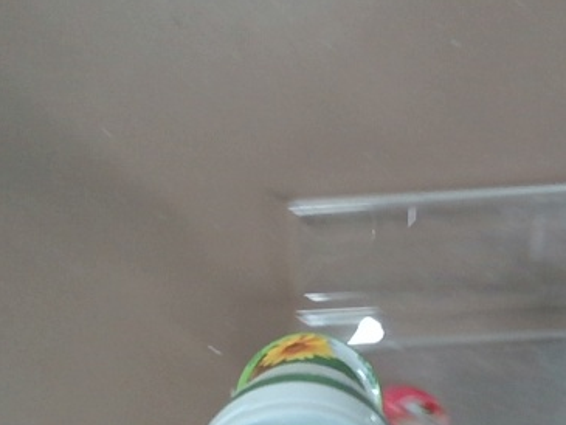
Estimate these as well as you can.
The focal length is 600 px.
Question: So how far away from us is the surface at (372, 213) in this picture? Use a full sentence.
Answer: In camera coordinates, the surface at (372, 213) has a depth of 42.1 centimetres.

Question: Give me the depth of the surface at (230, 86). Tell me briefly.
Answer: The surface at (230, 86) is at a depth of 42.9 centimetres.

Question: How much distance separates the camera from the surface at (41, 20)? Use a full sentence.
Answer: The camera is separated from the surface at (41, 20) by 44.5 centimetres.

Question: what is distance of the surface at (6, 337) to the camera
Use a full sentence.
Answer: The camera is separated from the surface at (6, 337) by 46.6 centimetres.

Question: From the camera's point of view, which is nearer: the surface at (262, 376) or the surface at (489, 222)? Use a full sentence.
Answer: Comparing the surface at (262, 376) with the surface at (489, 222), the nearer to the camera is the surface at (262, 376).

